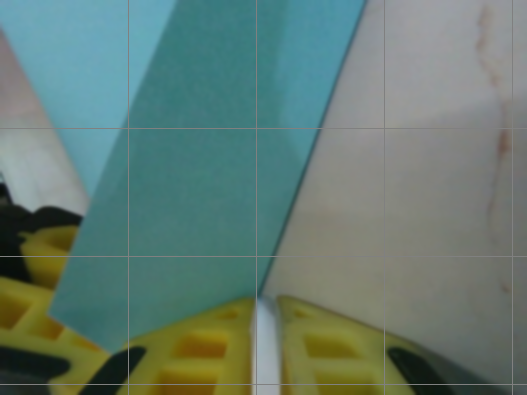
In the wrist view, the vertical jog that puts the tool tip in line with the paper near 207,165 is 0.05 meters up.
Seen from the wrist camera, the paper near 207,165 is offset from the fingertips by 0.01 meters to the left.
